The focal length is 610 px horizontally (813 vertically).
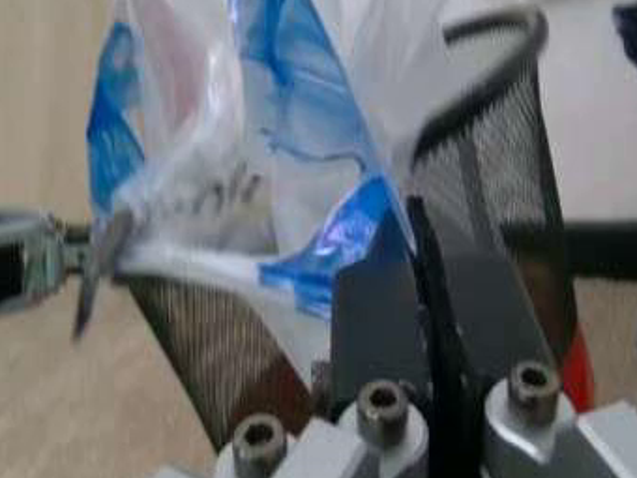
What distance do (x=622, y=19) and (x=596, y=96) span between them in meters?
0.06

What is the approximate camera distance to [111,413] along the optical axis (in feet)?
3.09

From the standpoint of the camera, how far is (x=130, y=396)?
958mm

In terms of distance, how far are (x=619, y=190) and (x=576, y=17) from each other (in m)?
0.13

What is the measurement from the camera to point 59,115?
212.6cm

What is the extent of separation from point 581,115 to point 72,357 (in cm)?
106.9

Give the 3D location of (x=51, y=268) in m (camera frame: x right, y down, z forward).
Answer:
(-0.159, 0.013, 0.371)

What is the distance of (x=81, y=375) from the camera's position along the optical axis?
44.87 inches

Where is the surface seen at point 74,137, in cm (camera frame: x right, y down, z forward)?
(-84.3, -26.3, 214.3)

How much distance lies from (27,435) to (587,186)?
0.92 metres

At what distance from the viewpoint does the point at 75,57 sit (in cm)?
213.0

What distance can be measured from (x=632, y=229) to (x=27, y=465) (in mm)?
873

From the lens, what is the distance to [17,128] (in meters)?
2.07

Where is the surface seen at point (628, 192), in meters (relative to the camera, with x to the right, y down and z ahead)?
(0.290, -0.033, 0.553)

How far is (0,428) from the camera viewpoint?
3.717ft

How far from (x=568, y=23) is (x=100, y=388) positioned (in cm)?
85.5

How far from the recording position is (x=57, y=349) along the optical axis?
1.36m

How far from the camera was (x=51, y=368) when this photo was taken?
4.171ft
